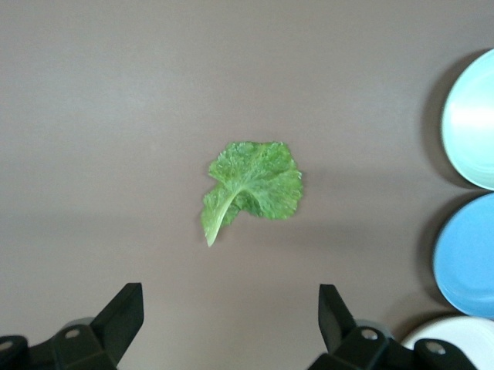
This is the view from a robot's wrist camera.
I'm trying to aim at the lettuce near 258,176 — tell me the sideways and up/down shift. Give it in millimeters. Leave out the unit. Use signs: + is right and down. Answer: 22, -56
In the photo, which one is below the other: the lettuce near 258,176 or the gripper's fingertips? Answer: the gripper's fingertips
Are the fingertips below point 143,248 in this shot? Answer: yes
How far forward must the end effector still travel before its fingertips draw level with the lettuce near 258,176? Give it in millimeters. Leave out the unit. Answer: 259
